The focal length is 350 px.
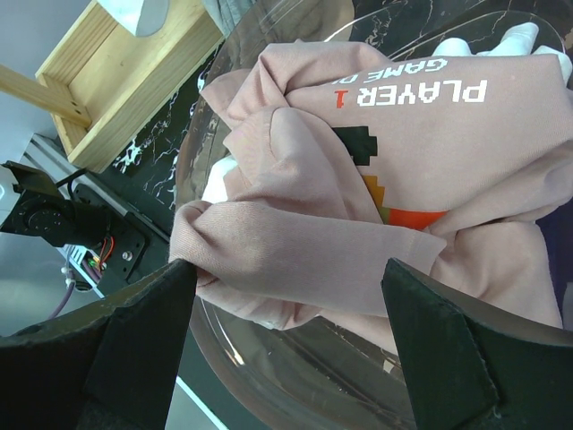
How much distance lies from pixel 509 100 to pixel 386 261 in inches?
4.73

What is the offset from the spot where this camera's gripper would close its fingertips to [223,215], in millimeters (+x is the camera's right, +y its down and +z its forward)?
(-27, -21, 1)

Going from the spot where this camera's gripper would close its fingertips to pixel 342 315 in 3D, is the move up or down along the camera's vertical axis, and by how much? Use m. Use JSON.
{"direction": "down", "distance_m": 0.054}

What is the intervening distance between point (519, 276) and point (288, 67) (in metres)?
0.214

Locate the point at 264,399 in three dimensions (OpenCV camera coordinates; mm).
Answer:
(-20, 141, 273)

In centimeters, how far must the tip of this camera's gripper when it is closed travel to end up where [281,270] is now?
1.2

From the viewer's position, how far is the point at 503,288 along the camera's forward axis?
0.214m

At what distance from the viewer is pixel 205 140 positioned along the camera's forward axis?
34.4 centimetres

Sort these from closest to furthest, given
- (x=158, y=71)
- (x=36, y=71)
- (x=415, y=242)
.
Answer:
(x=415, y=242)
(x=158, y=71)
(x=36, y=71)

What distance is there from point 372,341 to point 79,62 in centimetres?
69.5

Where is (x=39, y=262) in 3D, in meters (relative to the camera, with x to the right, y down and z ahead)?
(-0.431, 0.074, 0.597)

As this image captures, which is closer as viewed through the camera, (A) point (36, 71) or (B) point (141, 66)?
(B) point (141, 66)

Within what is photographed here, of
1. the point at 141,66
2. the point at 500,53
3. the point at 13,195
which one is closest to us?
the point at 500,53

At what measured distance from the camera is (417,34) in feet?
1.260

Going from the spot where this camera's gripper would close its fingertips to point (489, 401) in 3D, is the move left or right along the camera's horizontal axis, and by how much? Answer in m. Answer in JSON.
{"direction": "right", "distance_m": 0.042}

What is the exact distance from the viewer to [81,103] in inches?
24.55

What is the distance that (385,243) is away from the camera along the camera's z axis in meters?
0.180

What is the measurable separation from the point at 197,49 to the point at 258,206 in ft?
1.434

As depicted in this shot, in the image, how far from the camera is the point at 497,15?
1.148 feet

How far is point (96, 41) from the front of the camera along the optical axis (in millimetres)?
623

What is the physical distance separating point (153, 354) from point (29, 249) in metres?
0.665

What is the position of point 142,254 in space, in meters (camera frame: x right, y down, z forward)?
(-0.208, 0.051, 0.493)

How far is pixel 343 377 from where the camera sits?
34.9cm

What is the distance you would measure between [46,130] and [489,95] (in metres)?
0.779

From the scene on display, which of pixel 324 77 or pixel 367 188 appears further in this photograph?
pixel 324 77

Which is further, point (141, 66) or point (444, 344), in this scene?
point (141, 66)

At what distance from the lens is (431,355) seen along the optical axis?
0.322 ft
